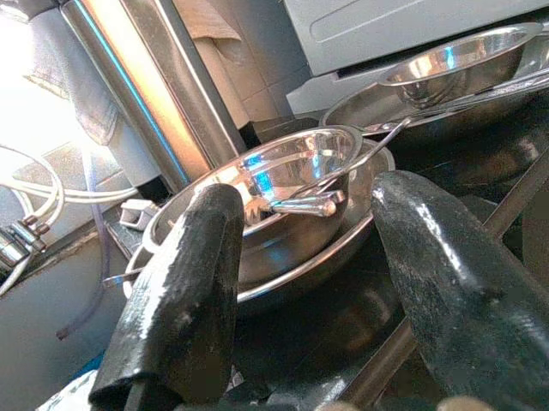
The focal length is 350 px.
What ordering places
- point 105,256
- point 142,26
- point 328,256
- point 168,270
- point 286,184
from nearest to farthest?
point 168,270 → point 328,256 → point 286,184 → point 142,26 → point 105,256

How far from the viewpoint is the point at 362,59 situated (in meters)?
0.48

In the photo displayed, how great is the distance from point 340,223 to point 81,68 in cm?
39.2

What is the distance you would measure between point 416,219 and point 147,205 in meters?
0.37

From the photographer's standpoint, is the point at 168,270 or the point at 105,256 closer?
the point at 168,270

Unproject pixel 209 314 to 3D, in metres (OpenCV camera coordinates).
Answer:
(-0.011, 0.020, 0.060)

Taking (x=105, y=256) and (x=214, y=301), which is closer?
(x=214, y=301)

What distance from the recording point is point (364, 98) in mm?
374

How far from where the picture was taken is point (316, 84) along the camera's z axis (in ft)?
1.88

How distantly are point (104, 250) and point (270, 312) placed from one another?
427 mm

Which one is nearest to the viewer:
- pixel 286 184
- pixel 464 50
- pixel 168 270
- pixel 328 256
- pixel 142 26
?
pixel 168 270

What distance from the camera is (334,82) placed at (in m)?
0.53

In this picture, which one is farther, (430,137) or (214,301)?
(430,137)

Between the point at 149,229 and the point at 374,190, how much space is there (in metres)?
0.17

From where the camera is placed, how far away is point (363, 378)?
0.418ft

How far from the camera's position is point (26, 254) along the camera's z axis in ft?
1.17

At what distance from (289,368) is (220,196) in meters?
0.10

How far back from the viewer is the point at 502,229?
0.17m

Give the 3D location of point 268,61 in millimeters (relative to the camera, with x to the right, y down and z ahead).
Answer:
(-7, -270, 671)

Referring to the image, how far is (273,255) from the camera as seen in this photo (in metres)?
0.17

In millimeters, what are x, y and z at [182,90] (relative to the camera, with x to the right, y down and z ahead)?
(-98, -119, 374)

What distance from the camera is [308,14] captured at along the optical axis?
1.677 feet

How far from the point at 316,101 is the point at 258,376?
0.52 meters
